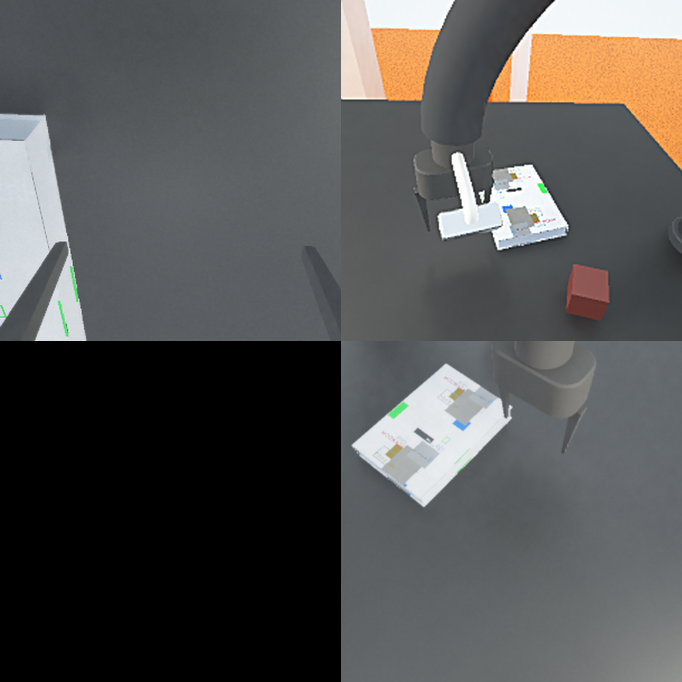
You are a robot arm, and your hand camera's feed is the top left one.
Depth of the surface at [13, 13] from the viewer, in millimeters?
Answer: The surface at [13, 13] sits about 130 mm away.
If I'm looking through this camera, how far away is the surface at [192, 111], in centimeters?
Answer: Around 14.6 cm.
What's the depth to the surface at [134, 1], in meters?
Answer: Close to 0.127 m.
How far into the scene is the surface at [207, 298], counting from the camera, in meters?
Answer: The depth is 0.205 m.
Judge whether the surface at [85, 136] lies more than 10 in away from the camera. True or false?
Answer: false
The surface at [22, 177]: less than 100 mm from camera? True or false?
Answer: false
